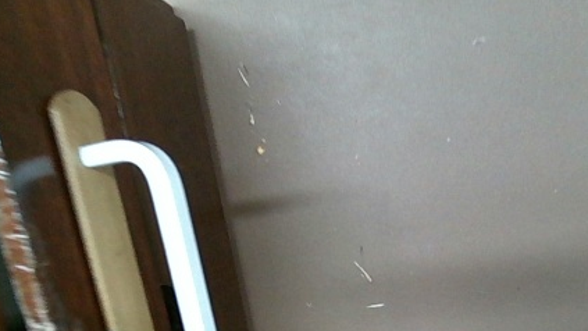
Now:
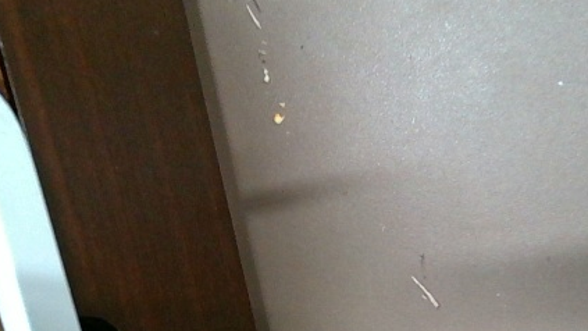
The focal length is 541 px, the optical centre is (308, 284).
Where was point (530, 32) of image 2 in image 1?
[430, 106]
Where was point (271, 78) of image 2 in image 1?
[256, 121]
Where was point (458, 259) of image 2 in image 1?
[385, 249]
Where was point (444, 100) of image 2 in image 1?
[376, 145]
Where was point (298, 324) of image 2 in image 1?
[271, 297]
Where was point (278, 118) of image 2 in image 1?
[260, 150]
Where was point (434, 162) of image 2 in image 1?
[370, 184]
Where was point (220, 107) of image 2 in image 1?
[215, 139]
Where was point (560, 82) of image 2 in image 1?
[449, 138]
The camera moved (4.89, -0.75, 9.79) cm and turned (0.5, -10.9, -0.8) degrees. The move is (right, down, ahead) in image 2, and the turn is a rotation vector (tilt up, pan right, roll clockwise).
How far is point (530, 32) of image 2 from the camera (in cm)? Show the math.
Match in image 1: (430, 106)
Lens distortion: small
With the camera's turn undone = (430, 106) rotated by (-0.5, 10.9, 0.8) degrees = (547, 102)
Parallax in y = 102 - 32 = 70 px
Pixels from centre = 102 - 284 = -182 px
Depth = (focal length * move down - pixels from centre * move ahead) / parallax = (541 * (-0.75) - (-182) * 9.79) / 70 = (-405.75 - (-1781.78)) / 70 = 1376.03 / 70 = 19.7 cm
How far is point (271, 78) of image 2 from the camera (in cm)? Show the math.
Match in image 1: (256, 121)
Lens distortion: small
With the camera's turn undone = (256, 121) rotated by (-0.5, 10.9, 0.8) degrees = (361, 126)
Parallax in x = 361 - 271 = 90 px
Pixels from centre = 361 - 308 = 53 px
Depth = (focal length * move right - pixels from centre * move ahead) / parallax = (541 * 4.89 - 53 * 9.79) / 90 = (2645.49 - 518.87) / 90 = 2126.62 / 90 = 23.6 cm
